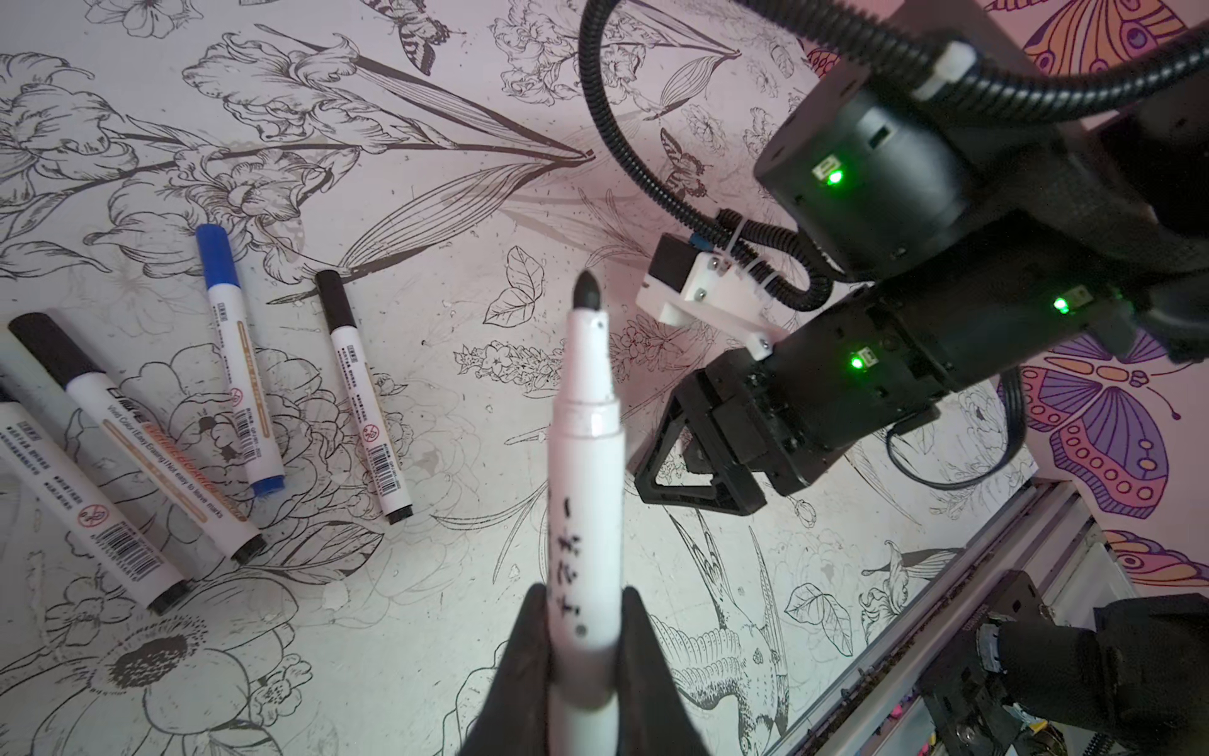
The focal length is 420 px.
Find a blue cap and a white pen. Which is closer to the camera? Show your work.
Blue cap: at (211, 234), depth: about 22.2 cm
White pen: at (585, 442), depth: about 6.5 cm
Compare the depths: 6.5 < 22.2
Answer: white pen
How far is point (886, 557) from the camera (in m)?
0.36
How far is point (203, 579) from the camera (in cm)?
18.7
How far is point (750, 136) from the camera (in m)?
0.49
